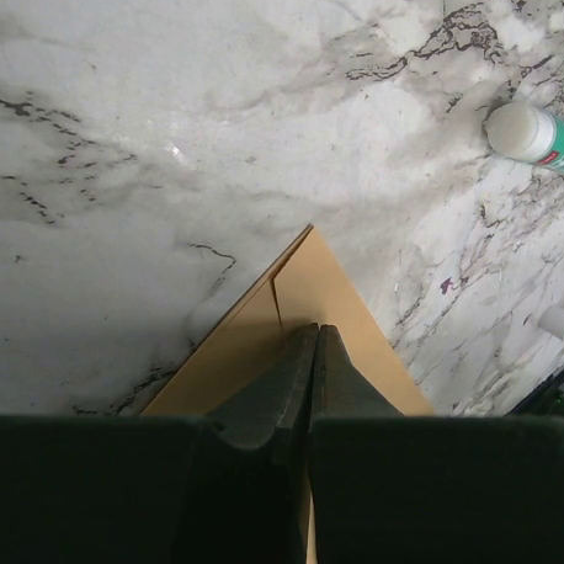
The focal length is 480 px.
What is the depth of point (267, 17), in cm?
9.1
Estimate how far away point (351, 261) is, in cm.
15.1
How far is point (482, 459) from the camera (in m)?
0.032
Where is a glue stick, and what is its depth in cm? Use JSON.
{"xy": [525, 133], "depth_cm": 15.6}
